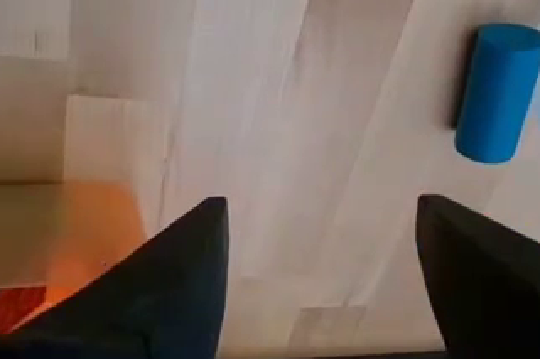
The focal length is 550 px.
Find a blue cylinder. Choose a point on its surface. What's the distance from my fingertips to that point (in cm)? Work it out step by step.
Where the fingertips would meet: pixel (320, 230), depth ≈ 10.9 cm
Blue cylinder: pixel (500, 88), depth ≈ 24.3 cm
Ahead = object depth - fingertip depth = 24.3 - 10.9 = 13.4 cm
Right of the fingertips ≈ 9.3 cm
Down from the fingertips ≈ -4.0 cm
Total distance = √(ahead² + right² + down²) = √(13.4² + 9.3² + (-4.0)²) = 16.8 cm
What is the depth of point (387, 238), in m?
0.321
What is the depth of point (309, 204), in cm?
29.3
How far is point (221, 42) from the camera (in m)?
0.231
